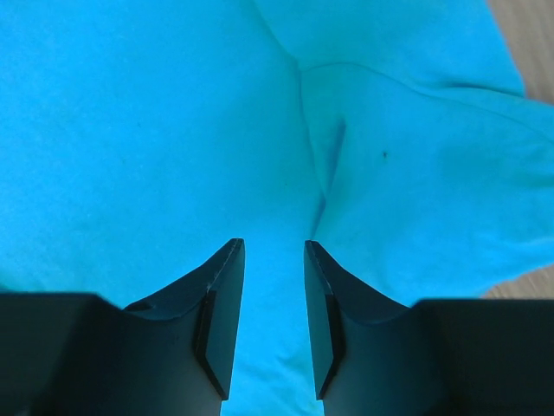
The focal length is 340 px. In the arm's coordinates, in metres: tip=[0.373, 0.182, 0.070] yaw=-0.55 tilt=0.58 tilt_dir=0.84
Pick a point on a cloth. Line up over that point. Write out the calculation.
Cloth: at (370, 129)
Spot straight below the gripper: (263, 211)
Error right in the picture ≈ 0.060 m
Error up in the picture ≈ 0.047 m
Picture right, in the arm's axes = (cos(yaw), sin(yaw)) = (cos(-0.55), sin(-0.55)) = (0.853, -0.523)
Picture up, in the arm's axes = (-sin(yaw), cos(yaw)) = (0.523, 0.853)
Move = error right × picture right + error up × picture up = 0.060 × (0.853, -0.523) + 0.047 × (0.523, 0.853) = (0.076, 0.009) m
Goal = tip + move = (0.373, 0.182) + (0.076, 0.009) = (0.449, 0.191) m
Length of the move = √(0.076² + 0.009²) = 0.077 m
Lined up already (within 0.02 m)? 0.077 ≥ 0.02, so no
